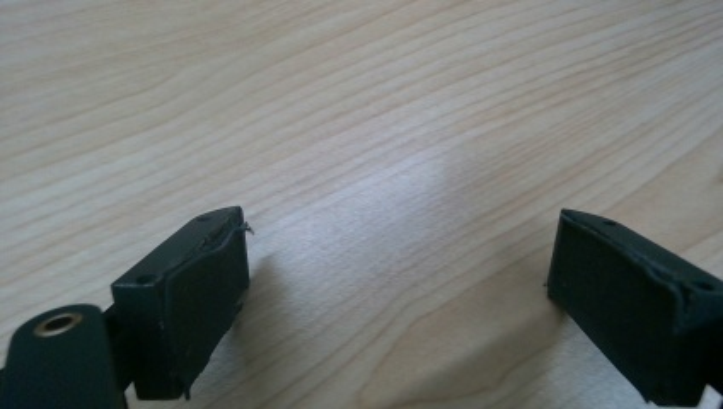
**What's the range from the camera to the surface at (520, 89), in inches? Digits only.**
5.3

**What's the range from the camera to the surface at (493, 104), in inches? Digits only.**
5.2

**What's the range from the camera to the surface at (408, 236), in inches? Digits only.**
4.2

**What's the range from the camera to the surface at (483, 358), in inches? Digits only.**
3.6

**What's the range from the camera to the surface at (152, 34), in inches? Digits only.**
6.0

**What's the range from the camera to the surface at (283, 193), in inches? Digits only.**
4.5

